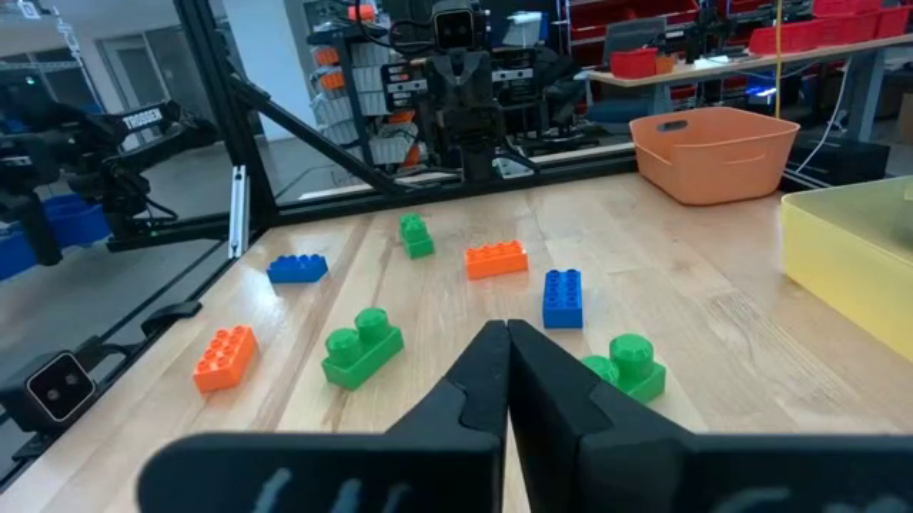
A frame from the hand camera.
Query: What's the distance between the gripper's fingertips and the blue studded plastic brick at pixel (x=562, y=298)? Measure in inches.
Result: roughly 11.3 in
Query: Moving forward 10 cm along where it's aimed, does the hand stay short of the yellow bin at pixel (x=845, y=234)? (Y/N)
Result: Y
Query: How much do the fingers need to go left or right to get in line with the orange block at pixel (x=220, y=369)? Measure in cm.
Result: 20.5 cm left
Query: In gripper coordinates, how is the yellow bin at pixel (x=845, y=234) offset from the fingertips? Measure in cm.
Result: 25.3 cm right, 3.8 cm down, 20.3 cm forward
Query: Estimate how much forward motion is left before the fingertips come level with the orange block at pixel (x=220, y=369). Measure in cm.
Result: roughly 22.2 cm
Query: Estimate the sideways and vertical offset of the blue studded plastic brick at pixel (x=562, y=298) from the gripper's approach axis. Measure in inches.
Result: 3.0 in right, 4.3 in down
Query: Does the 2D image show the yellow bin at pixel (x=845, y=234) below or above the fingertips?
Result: above
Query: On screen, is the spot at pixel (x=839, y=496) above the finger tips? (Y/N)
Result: N
